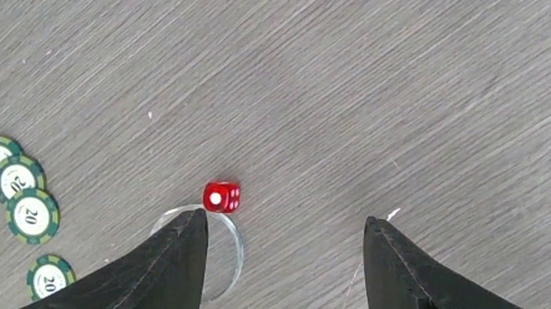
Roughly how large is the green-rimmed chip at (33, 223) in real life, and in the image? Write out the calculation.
Real size ~ 3.9 cm
Edges: (33, 188), (33, 243)
Size in the image = 243 - 188 = 55 px
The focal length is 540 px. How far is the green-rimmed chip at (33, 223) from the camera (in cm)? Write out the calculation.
Distance = focal length * real size / size in the image = 540 * 3.9 / 55 = 38.3 cm
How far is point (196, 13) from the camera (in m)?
0.34
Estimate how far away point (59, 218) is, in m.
0.37
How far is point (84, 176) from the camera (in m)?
0.37
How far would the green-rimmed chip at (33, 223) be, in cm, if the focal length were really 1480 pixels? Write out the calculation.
Distance = focal length * real size / size in the image = 1480 * 3.9 / 55 = 104.9 cm
